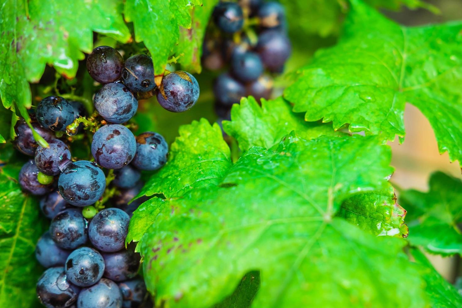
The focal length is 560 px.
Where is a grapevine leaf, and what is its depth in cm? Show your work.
Location: (376, 213)
Opposite edges: (343, 203), (406, 226)
Apparent size = √((406 - 343)² + (226 - 203)²) = 67 px
True size ≈ 2.1 cm
Distance from the camera = focal length × true size / apparent size = 560 × 2.1 / 67 = 17.6 cm
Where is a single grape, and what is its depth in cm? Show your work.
Location: (81, 183)
Opposite edges: (60, 193), (104, 173)
Apparent size = √((104 - 60)² + (193 - 173)²) = 48 px
True size ≈ 1.4 cm
Distance from the camera = focal length × true size / apparent size = 560 × 1.4 / 48 = 16.3 cm
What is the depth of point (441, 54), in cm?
22.3
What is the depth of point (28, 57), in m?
0.16
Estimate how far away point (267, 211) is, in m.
0.15
